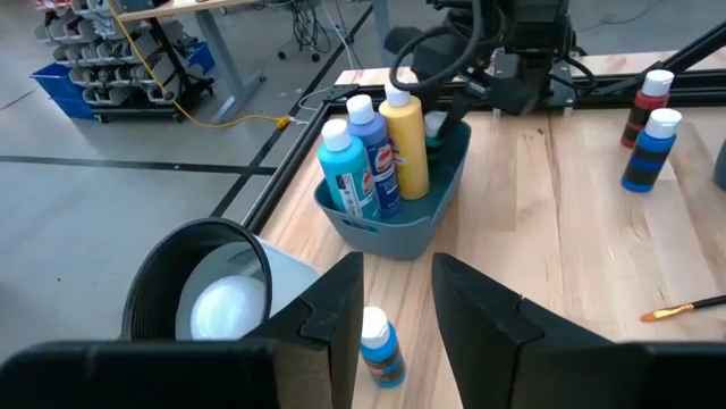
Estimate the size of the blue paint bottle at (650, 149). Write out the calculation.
Physical span ≈ 9.9 cm
Edge pixels: (632, 190), (669, 109)
Apparent span = √((669 - 632)² + (190 - 109)²) = 89 px
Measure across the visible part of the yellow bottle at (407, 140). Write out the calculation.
Physical span ≈ 3.9 cm
Edge pixels: (392, 142), (424, 138)
Apparent span = √((424 - 392)² + (142 - 138)²) = 32 px
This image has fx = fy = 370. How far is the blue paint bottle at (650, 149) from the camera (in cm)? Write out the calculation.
Depth = focal length · physical span / apparent span = 370 · 9.9 / 89 = 41.2 cm
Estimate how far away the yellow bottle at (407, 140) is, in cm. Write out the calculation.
Depth = focal length · physical span / apparent span = 370 · 3.9 / 32 = 45.1 cm
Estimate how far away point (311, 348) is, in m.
0.055
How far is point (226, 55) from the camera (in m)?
2.667
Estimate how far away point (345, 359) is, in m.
0.076
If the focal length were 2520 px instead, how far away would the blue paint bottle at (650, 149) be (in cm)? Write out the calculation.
Depth = focal length · physical span / apparent span = 2520 · 9.9 / 89 = 280.3 cm
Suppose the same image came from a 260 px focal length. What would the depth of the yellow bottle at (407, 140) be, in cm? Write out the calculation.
Depth = focal length · physical span / apparent span = 260 · 3.9 / 32 = 31.7 cm
